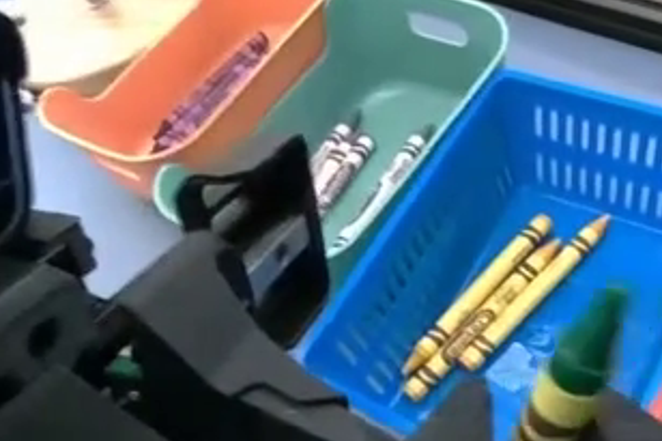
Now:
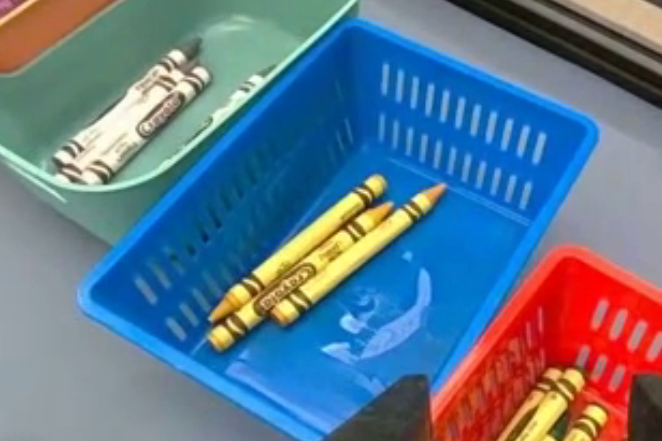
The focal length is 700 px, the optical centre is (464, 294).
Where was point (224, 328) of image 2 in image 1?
[417, 379]
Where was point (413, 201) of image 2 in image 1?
[580, 235]
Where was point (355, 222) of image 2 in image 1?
[526, 263]
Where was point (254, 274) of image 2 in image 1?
[438, 325]
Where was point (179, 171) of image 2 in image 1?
[365, 240]
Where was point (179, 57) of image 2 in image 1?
[344, 129]
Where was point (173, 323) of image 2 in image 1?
[372, 380]
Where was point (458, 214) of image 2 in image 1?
[626, 242]
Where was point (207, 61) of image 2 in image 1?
[369, 129]
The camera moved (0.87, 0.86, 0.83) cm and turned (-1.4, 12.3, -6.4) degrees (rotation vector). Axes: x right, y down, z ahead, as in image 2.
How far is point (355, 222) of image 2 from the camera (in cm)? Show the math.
Match in image 1: (526, 263)
Lens distortion: small
Corrected for the turn = (526, 263) rotated by (1.4, -12.3, 6.4) degrees = (379, 244)
Shift in x = 379 − 355 = 24 px
Pixels from centre = 379 − 464 = -85 px
Depth = (focal length × move right − pixels from centre × move ahead) / shift = (700 × 0.87 − (-85) × 0.83) / 24 = (609 − (-70.55)) / 24 = 679.55 / 24 = 28.3 cm
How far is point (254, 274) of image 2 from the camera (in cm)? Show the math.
Match in image 1: (438, 325)
Lens distortion: small
Corrected for the turn = (438, 325) rotated by (1.4, -12.3, 6.4) degrees = (282, 297)
Shift in x = 282 − 254 = 28 px
Pixels from centre = 282 − 464 = -182 px
Depth = (focal length × move right − pixels from centre × move ahead) / shift = (700 × 0.87 − (-182) × 0.83) / 28 = (609 − (-151.06)) / 28 = 760.06 / 28 = 27.1 cm
